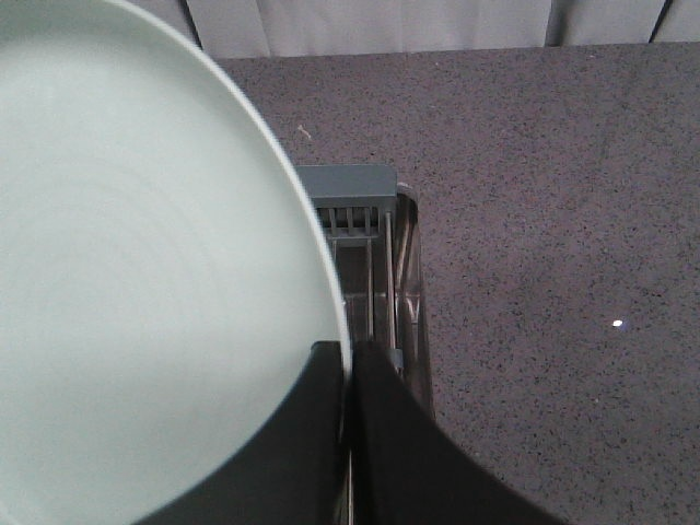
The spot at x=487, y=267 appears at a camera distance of 44 cm.
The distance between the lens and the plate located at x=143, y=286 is 14 cm.
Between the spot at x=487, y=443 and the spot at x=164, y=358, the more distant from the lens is the spot at x=487, y=443.
